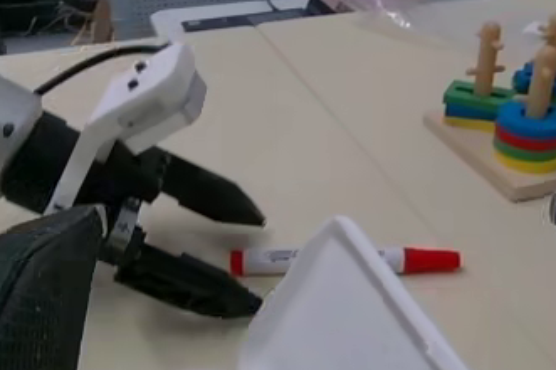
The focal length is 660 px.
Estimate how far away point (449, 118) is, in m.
0.544
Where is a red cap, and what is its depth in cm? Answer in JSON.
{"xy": [422, 261], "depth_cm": 38.8}
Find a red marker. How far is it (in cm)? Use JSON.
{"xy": [254, 261], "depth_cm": 38.6}
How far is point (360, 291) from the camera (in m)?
0.260
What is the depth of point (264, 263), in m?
0.386
